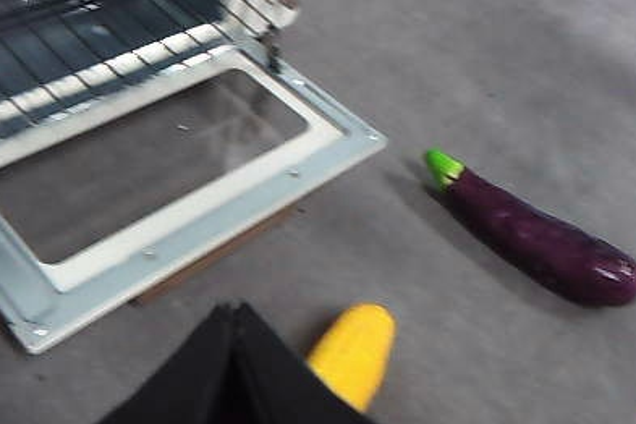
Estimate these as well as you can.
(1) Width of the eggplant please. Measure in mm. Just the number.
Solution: 41
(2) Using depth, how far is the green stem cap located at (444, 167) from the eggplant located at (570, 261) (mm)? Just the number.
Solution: 107
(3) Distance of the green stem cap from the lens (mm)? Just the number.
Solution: 545
